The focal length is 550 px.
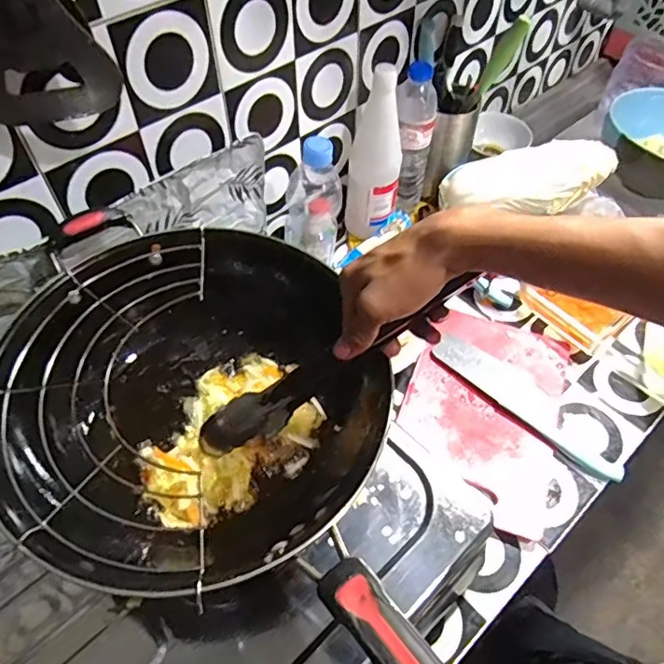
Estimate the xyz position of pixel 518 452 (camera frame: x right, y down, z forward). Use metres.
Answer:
(0.216, 0.141, 0.642)

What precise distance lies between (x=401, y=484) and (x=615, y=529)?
3.604ft

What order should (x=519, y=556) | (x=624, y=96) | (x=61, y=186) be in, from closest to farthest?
(x=61, y=186)
(x=519, y=556)
(x=624, y=96)

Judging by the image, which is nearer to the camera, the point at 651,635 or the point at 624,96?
the point at 624,96

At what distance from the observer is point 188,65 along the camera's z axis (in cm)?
52.3

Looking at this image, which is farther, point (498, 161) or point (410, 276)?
point (498, 161)

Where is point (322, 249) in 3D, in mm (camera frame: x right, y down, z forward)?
(-13, -106, 710)

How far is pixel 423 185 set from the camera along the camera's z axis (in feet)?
2.773

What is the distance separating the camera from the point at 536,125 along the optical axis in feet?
3.355

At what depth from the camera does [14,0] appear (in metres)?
0.366

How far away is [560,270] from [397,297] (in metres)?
0.099

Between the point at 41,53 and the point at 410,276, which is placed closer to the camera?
the point at 410,276

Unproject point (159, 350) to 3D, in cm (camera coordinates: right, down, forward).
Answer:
(-16.7, 1.8, 53.6)

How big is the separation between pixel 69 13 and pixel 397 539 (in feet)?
1.555

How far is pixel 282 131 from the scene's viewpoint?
65.2 cm

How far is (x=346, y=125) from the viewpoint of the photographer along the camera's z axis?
2.380ft

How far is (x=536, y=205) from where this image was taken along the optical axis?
0.741m

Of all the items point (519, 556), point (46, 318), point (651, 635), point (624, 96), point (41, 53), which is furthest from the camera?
point (651, 635)

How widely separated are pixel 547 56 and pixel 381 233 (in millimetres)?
470

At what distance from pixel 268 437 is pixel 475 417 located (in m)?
0.297

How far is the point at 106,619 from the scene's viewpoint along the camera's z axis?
0.439 metres

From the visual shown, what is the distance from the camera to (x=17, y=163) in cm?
46.9

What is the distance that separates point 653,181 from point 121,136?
2.372 feet
